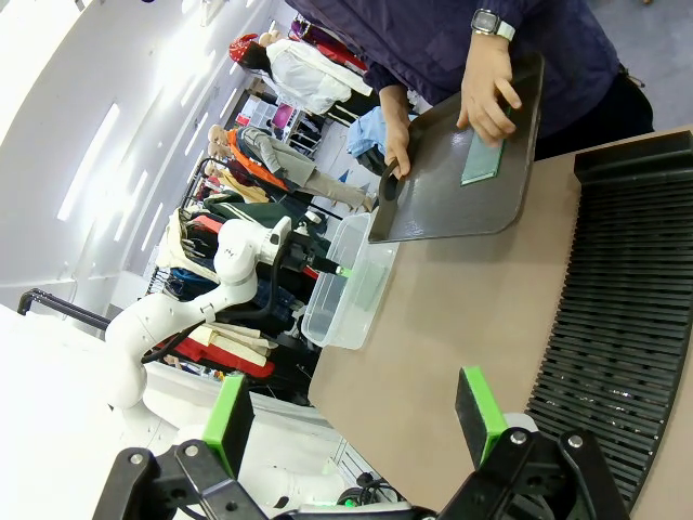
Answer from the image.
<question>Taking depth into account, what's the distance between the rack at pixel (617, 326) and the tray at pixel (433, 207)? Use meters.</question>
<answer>roughly 0.363 m</answer>
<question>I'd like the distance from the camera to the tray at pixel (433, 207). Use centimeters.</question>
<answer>roughly 64.0 cm</answer>
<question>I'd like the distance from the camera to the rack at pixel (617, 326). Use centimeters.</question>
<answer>roughly 35.6 cm</answer>
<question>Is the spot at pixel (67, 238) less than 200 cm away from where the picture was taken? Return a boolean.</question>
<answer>false</answer>
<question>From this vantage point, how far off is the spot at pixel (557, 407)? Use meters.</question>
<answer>roughly 0.383 m</answer>
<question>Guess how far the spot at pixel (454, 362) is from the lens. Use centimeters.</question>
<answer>roughly 60.6 cm</answer>
